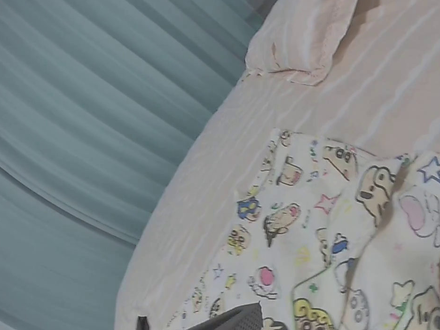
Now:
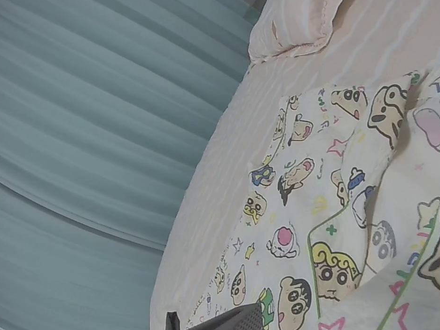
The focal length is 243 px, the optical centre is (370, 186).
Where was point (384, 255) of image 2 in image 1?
[359, 320]
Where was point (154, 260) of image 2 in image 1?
[124, 253]
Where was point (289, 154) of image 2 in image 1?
[276, 195]
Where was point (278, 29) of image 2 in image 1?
[277, 50]
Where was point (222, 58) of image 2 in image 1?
[218, 59]
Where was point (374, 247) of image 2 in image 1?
[351, 309]
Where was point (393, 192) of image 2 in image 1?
[372, 266]
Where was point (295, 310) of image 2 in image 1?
out of view
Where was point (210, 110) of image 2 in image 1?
[199, 109]
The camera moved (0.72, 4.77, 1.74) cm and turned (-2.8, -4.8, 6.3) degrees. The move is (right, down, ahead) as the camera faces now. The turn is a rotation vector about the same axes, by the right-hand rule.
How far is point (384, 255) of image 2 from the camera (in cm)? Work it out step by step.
In image 1: (359, 320)
Lens distortion: too large to triangulate
Estimated depth ~ 15.9 cm
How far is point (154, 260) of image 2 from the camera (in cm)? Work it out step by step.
In image 1: (124, 253)
Lens distortion: too large to triangulate
Estimated depth ~ 130.8 cm
